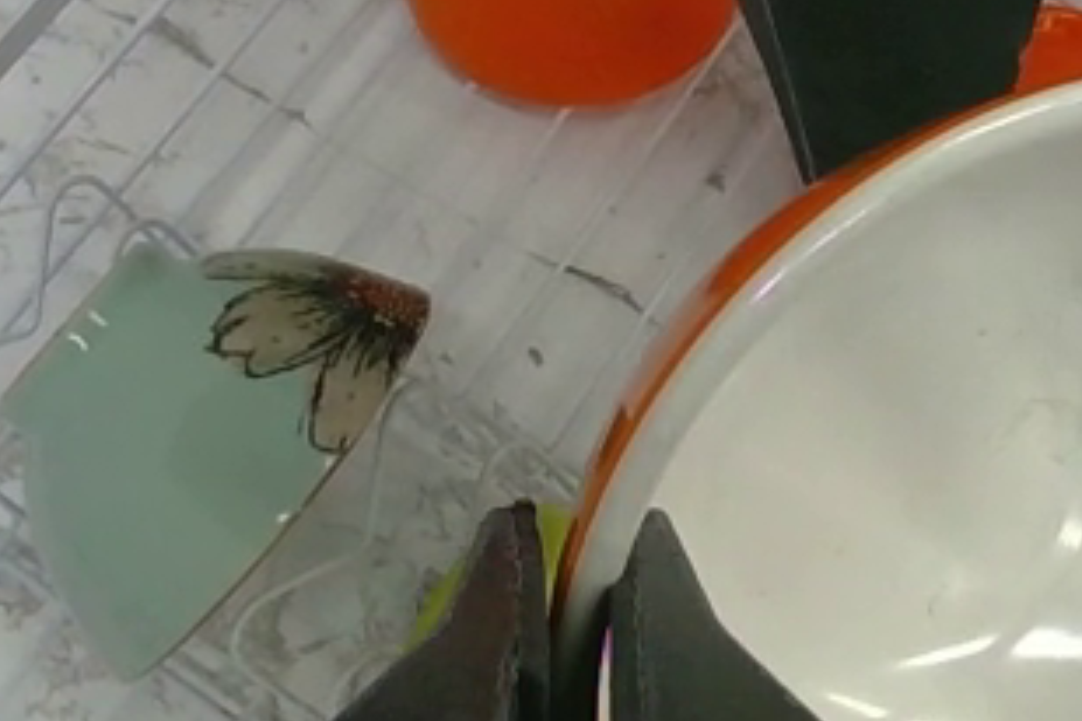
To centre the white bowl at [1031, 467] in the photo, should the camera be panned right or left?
Right
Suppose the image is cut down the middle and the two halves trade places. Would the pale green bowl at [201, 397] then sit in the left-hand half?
No
